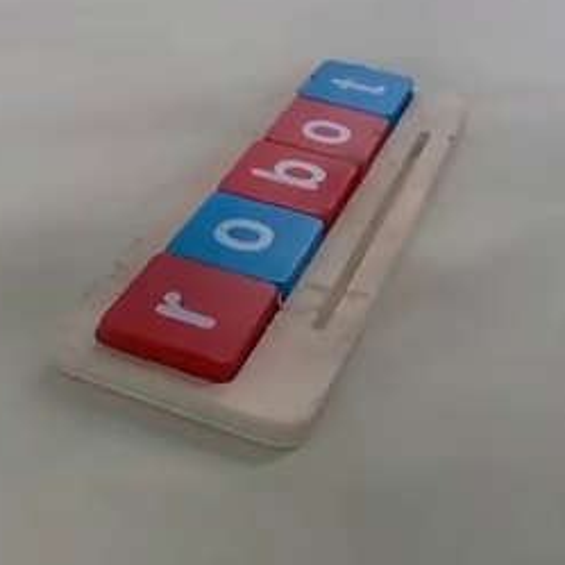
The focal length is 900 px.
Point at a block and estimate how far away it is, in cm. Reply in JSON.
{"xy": [191, 318], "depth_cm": 20.1}
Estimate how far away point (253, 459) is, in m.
0.186
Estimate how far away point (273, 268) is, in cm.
21.8
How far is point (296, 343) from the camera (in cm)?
20.3
